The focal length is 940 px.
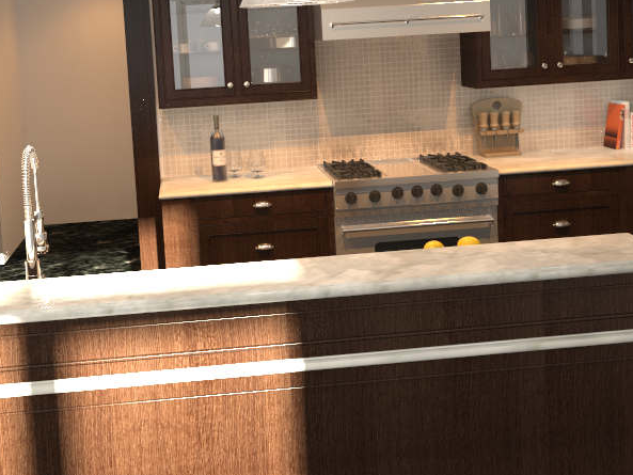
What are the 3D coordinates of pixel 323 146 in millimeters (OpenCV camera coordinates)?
(45, -550, 5703)

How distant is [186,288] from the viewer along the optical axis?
2.44 m

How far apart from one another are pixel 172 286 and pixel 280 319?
0.97ft

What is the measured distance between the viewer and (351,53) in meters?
5.61

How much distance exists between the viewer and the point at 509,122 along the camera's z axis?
5773mm

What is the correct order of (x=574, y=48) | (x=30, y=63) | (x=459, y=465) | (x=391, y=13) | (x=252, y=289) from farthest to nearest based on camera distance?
(x=30, y=63), (x=574, y=48), (x=391, y=13), (x=459, y=465), (x=252, y=289)

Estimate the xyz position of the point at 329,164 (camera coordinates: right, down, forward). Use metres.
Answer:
(0.08, -0.44, 5.71)

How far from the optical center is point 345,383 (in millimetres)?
2486

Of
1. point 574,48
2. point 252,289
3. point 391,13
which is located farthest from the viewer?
point 574,48

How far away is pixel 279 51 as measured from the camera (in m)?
5.26

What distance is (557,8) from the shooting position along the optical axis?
542 cm

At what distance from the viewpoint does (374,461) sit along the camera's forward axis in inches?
100

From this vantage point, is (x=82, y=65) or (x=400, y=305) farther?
(x=82, y=65)

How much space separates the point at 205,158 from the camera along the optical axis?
561 centimetres

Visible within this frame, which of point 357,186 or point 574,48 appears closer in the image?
point 357,186

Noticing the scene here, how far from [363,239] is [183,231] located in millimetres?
983

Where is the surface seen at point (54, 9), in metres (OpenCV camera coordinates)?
(-2.48, -2.15, 8.64)

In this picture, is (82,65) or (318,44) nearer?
(318,44)

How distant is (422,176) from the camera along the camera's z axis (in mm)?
5126

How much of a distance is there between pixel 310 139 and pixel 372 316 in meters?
3.31

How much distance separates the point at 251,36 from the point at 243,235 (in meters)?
1.12

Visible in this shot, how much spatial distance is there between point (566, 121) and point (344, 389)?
12.7 ft

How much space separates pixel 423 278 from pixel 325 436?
1.58 feet
